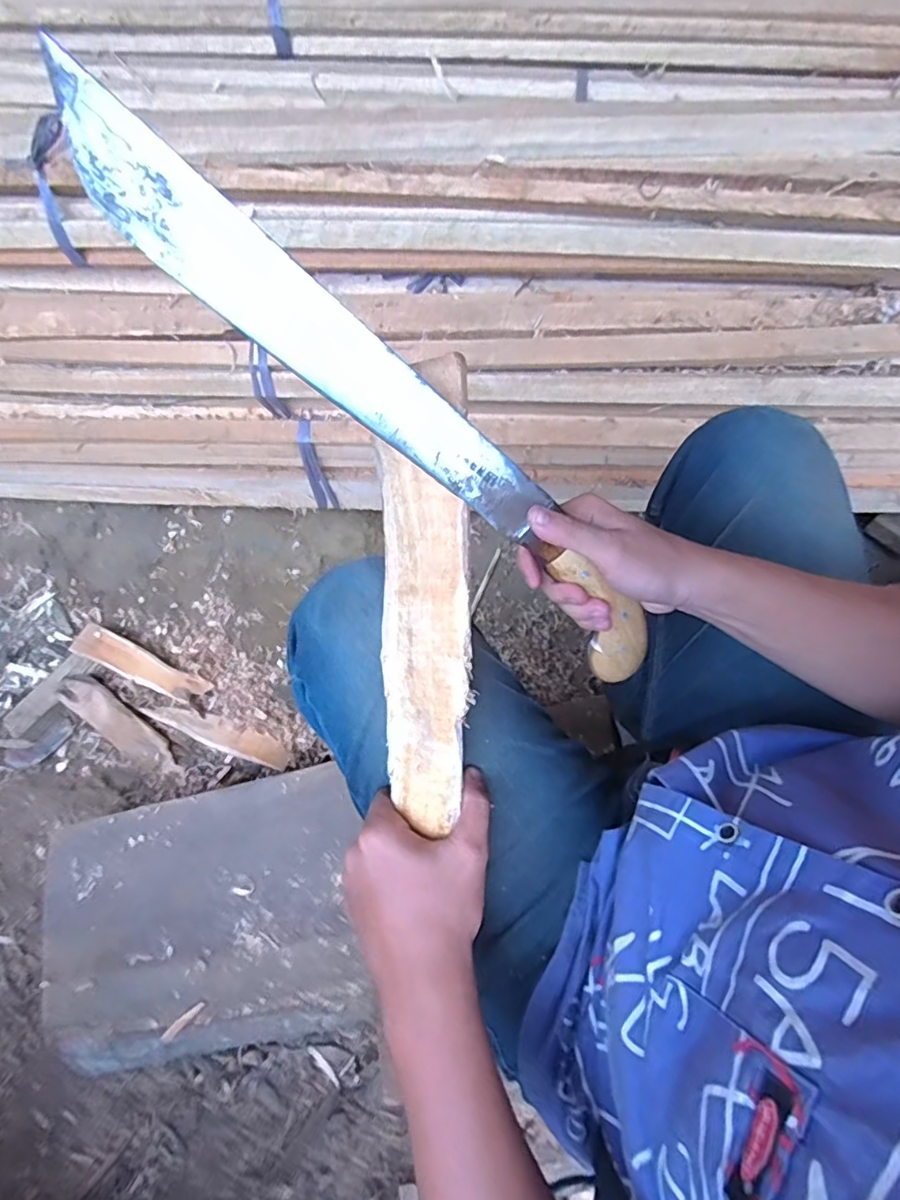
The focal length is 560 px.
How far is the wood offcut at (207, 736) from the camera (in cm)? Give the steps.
Edges: (140, 708), (289, 764)
Real span ≈ 27.4 cm
Apparent span = √((289 - 140)² + (764 - 708)²) = 159 px
Depth = focal length · real span / apparent span = 560 · 27.4 / 159 = 96.5 cm
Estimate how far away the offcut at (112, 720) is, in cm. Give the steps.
Edges: (68, 679), (181, 775)
Real span ≈ 25.3 cm
Apparent span = √((181 - 68)² + (775 - 679)²) = 148 px
Depth = focal length · real span / apparent span = 560 · 25.3 / 148 = 95.7 cm
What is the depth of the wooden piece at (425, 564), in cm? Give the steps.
Edges: (422, 361), (429, 837)
Real span ≈ 29.7 cm
Apparent span = √((429 - 422)² + (837 - 361)²) = 476 px
Depth = focal length · real span / apparent span = 560 · 29.7 / 476 = 34.9 cm
